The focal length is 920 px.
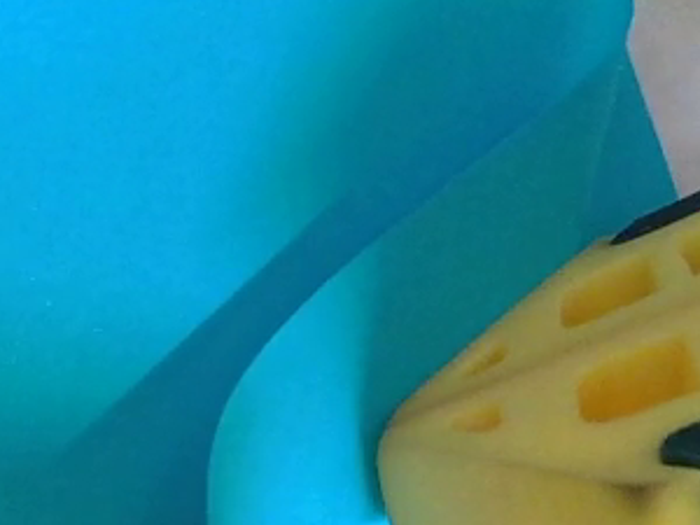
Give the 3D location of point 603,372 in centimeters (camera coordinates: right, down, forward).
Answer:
(2.3, 1.0, 8.8)

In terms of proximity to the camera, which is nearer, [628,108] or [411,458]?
[411,458]

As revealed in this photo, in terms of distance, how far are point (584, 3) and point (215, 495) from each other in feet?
0.243

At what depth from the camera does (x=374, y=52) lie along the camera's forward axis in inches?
3.95

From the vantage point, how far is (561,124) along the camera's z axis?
0.382 feet

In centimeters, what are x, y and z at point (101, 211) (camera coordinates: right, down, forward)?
(-2.3, -0.5, 8.4)

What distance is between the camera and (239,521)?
93 mm

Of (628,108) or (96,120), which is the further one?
(628,108)

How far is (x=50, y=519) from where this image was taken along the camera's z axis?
82 millimetres

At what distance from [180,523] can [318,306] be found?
0.026 m

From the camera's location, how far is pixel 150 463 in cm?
8.8

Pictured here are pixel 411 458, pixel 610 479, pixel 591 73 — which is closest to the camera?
pixel 610 479

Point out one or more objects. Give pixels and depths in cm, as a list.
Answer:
- paper (61, 78): 8.1 cm

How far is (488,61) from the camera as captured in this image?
0.110 metres

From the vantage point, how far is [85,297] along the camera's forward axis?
8.3cm

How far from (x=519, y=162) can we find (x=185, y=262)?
0.044 m

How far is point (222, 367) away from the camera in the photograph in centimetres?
9.2
